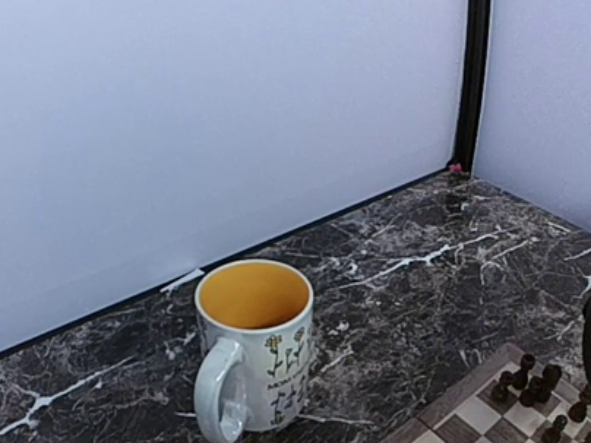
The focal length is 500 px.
Depth of pixel (79, 426) from the viewer (cm)? No need to be exact. Spell it out.
thirty-eight centimetres
Has pixel (8, 103) got more than 70 centimetres of space between it and the camera? Return a boolean.
false
Give an estimate of the distance between pixel (49, 133) and pixel (372, 101). Measure in cm. No need to be exact. Spell it out.
forty-six centimetres
Does the gap between the lens and pixel (372, 101) exceed 30 centimetres? Return a boolean.
true
camera distance: pixel (158, 290) less than pixel (49, 133)? Return a boolean.
false
